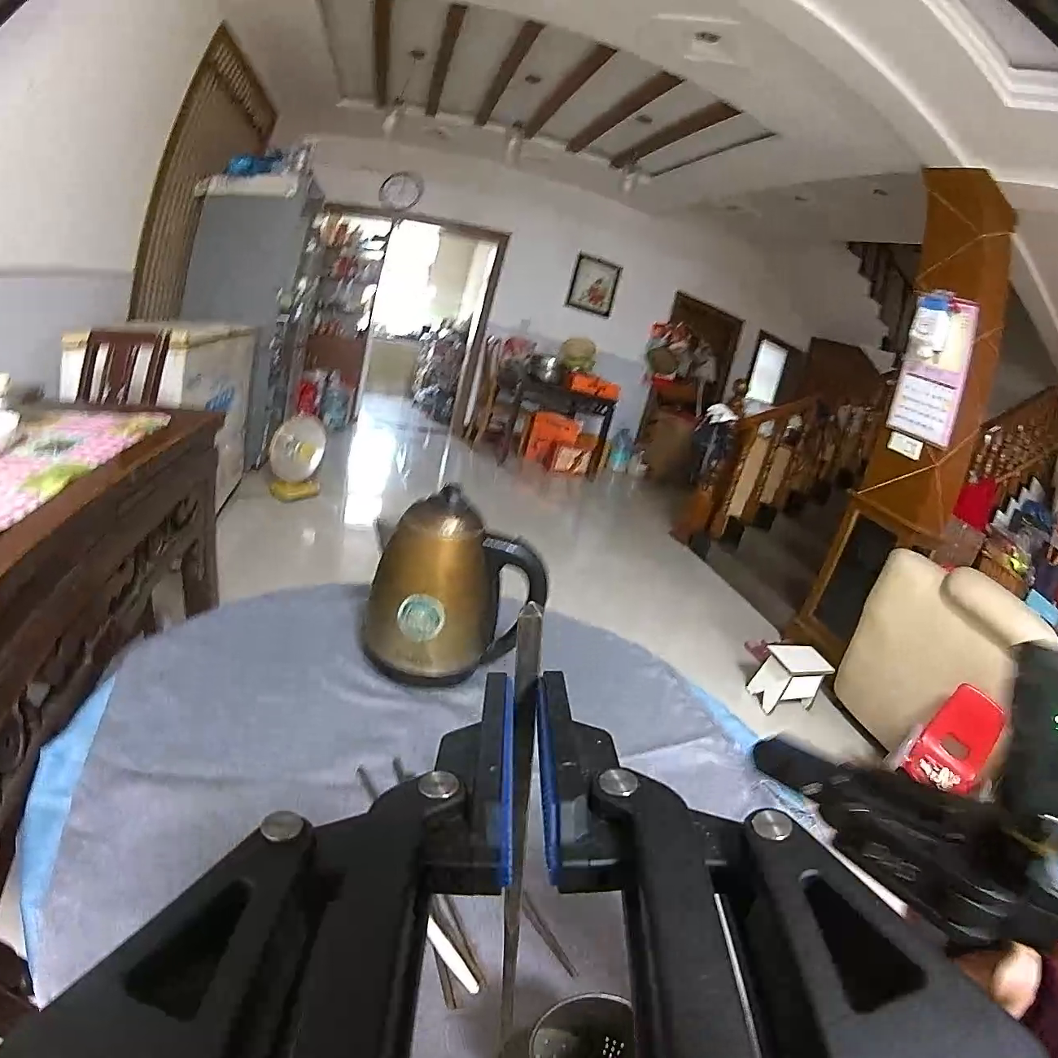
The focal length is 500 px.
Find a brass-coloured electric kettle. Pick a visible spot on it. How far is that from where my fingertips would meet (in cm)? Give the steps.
Where the fingertips would meet: at (514, 689), depth ≈ 13.1 cm
Brass-coloured electric kettle: at (433, 601), depth ≈ 55.6 cm
Ahead = object depth - fingertip depth = 55.6 - 13.1 = 42.5 cm
Right of the fingertips ≈ -9.2 cm
Down from the fingertips ≈ 1.2 cm
Distance = sqrt(ahead^2 + right^2 + down^2) = sqrt(42.5^2 + (-9.2)^2 + 1.2^2) = 43.5 cm
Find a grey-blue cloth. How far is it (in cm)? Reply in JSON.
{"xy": [252, 710], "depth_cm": 47.5}
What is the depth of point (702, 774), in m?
0.55
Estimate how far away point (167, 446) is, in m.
0.57
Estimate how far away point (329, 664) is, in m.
0.58
